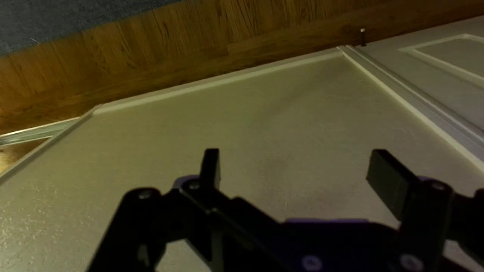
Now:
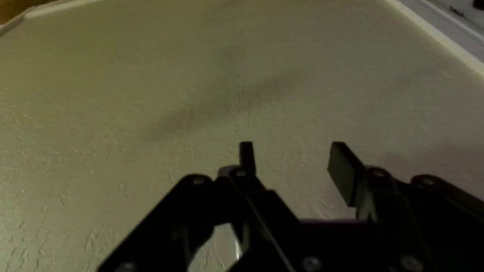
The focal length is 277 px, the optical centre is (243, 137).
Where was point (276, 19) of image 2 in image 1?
[315, 132]
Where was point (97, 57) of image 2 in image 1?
[154, 160]
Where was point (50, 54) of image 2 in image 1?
[114, 154]
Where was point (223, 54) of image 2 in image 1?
[268, 166]
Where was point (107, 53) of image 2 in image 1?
[164, 156]
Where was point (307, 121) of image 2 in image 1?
hidden
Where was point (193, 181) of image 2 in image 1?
on the gripper
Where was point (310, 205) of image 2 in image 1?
out of view
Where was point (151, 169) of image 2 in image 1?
out of view
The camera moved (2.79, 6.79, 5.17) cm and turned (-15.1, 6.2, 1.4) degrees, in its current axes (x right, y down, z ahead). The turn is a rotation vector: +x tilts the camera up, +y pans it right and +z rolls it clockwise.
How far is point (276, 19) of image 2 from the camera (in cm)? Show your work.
Match in image 1: (315, 132)
Lens distortion: small
With the camera's turn undone = (315, 132) rotated by (15.1, -6.2, -1.4) degrees = (285, 56)
Parallax in y = 56 - 19 = 37 px
Pixels from centre = 56 - 137 = -81 px
Depth = (focal length · move down - pixels from centre · move ahead) / parallax = (277 · 6.79 - (-81) · 5.17) / 37 = (1880.83 - (-418.77)) / 37 = 2299.6 / 37 = 62.2 cm
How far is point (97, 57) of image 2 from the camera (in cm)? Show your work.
Match in image 1: (154, 160)
Lens distortion: small
With the camera's turn undone = (154, 160) rotated by (15.1, -6.2, -1.4) degrees = (118, 88)
Parallax in y = 88 - 57 = 31 px
Pixels from centre = 88 - 137 = -49 px
Depth = (focal length · move down - pixels from centre · move ahead) / parallax = (277 · 6.79 - (-49) · 5.17) / 31 = (1880.83 - (-253.33)) / 31 = 2134.16 / 31 = 68.8 cm
